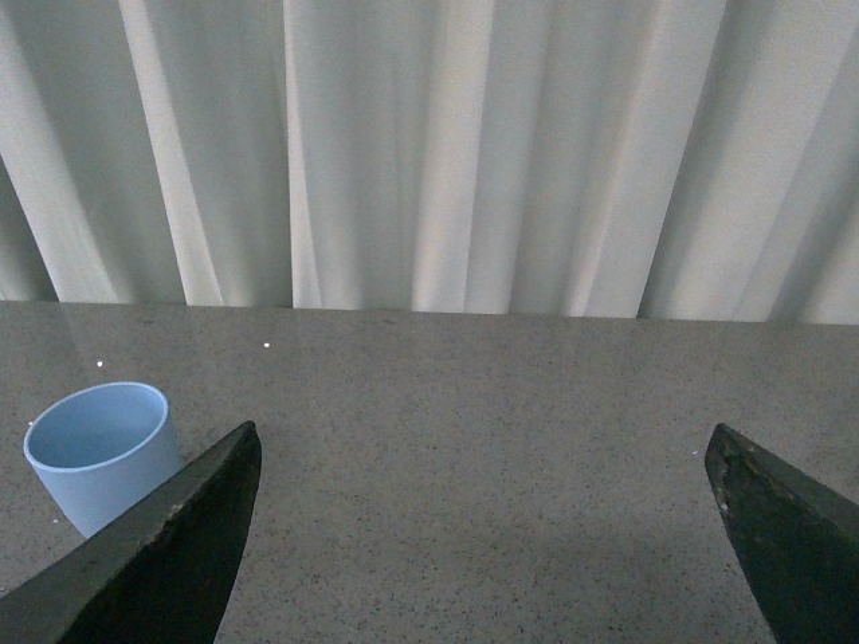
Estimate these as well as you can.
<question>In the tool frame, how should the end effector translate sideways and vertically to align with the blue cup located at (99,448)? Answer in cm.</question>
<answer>24 centimetres left and 19 centimetres down</answer>
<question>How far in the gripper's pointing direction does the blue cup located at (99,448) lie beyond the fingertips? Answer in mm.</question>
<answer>approx. 204 millimetres</answer>
